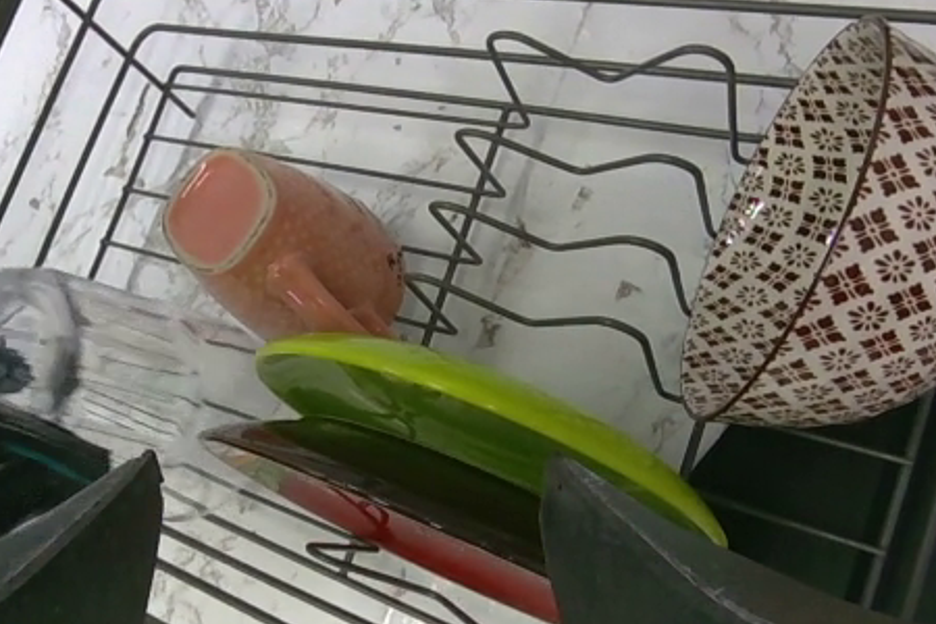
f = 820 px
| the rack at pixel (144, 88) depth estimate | 47.2 cm |
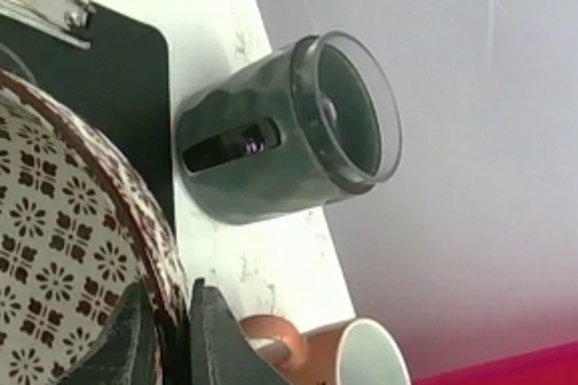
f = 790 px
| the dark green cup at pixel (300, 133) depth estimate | 38.6 cm |
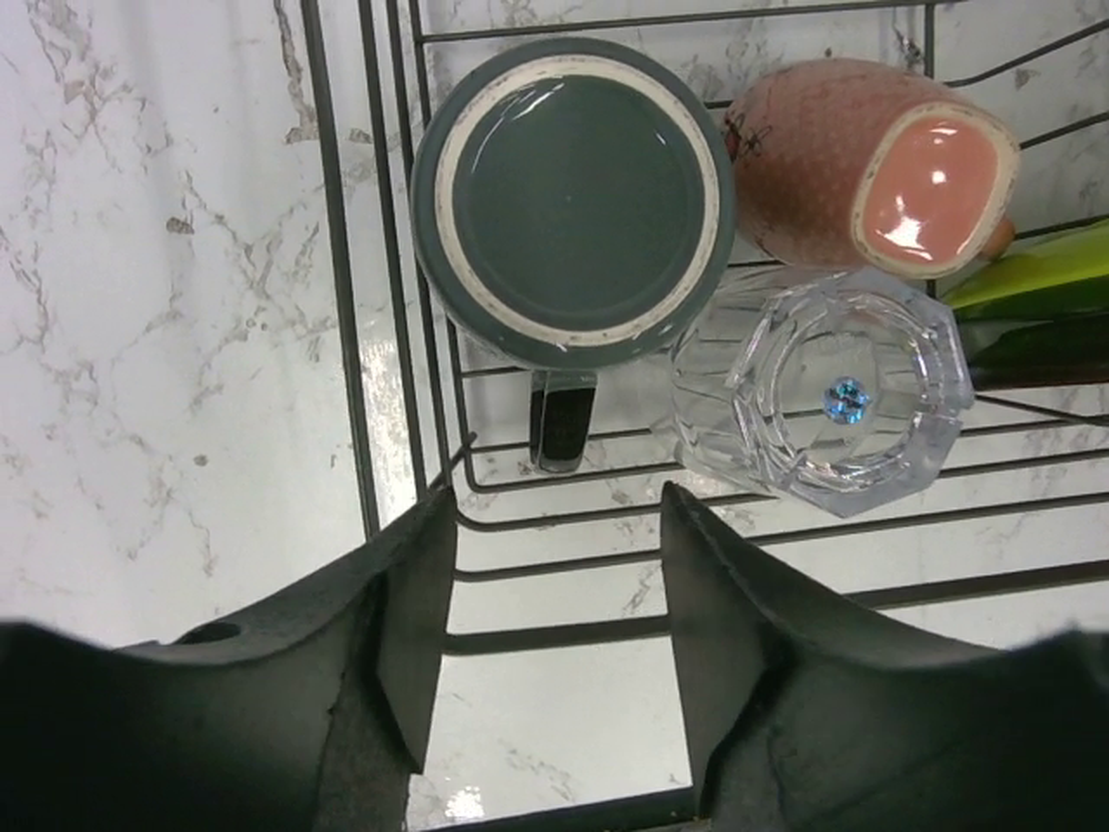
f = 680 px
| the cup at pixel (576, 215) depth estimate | 16.8 cm |
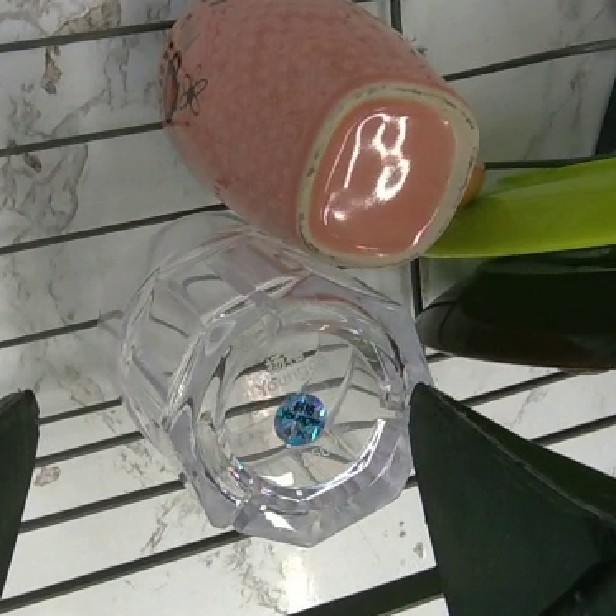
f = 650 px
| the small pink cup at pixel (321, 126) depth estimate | 13.4 cm |
